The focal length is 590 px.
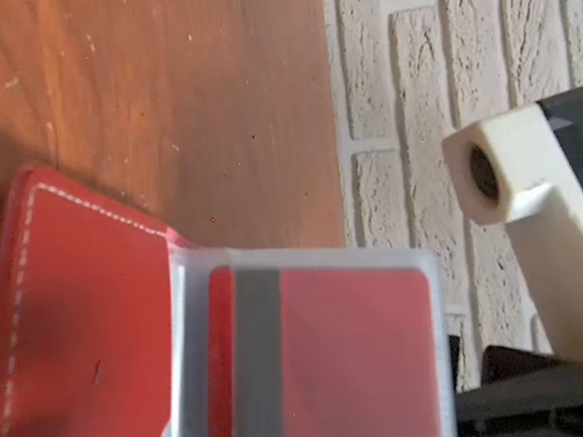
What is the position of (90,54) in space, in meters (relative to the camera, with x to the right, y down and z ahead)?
(-0.046, -0.035, 0.127)

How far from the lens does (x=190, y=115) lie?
0.617ft

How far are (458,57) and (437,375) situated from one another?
0.48 meters

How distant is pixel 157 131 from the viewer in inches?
6.37

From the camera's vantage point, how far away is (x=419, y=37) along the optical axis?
0.57 metres

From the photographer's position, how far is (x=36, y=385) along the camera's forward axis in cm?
9.0

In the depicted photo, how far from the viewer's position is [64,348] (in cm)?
9.7

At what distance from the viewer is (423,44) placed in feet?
1.86

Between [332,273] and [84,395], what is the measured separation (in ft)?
0.19

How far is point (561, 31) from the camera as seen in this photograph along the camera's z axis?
54.6 cm

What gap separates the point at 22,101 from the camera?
102 mm

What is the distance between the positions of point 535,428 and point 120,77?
13.0cm

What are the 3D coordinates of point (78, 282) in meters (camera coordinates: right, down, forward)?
(-0.038, 0.010, 0.101)

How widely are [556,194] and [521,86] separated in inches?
15.50

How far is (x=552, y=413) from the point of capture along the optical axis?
0.537 ft

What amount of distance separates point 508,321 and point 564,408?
0.44 m

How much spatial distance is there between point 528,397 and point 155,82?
121 millimetres

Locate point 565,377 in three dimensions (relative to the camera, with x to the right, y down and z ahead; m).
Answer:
(0.067, 0.037, 0.170)
